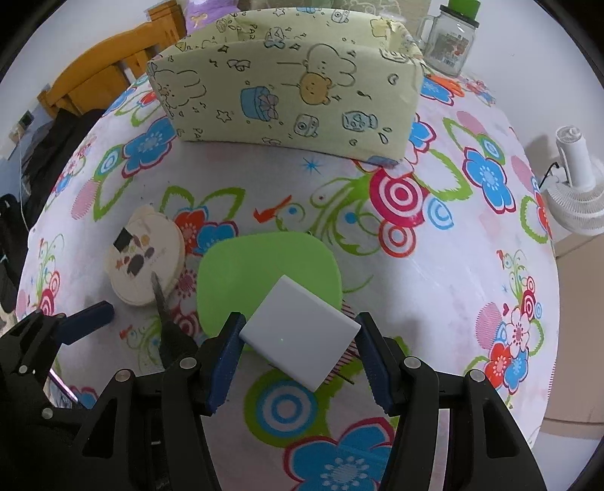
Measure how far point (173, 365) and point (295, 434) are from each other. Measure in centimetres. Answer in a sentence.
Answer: That's roughly 9.5 centimeters.
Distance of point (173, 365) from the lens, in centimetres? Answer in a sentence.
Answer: I'd estimate 6.8 centimeters.
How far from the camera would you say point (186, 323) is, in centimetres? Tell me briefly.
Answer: 13.8 centimeters, roughly.
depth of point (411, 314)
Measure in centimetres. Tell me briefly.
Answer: 13.7 centimeters, roughly.
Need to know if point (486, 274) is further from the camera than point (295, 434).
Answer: Yes
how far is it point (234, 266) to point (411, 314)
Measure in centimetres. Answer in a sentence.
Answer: The distance is about 11.9 centimeters.
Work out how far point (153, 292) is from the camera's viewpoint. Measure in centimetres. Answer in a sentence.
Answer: Its depth is about 13.6 centimeters.
